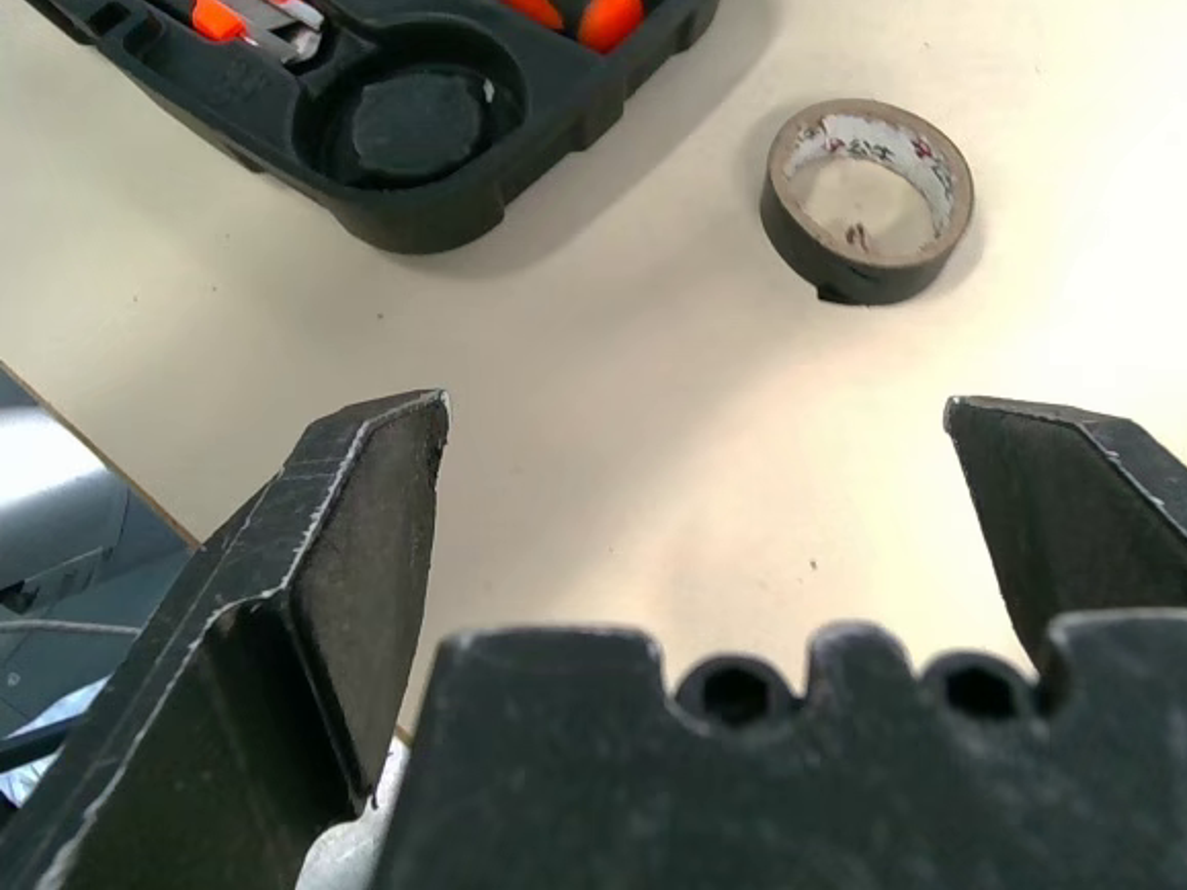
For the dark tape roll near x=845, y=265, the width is 5.0 cm.
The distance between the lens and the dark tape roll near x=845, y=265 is 19.8 cm.
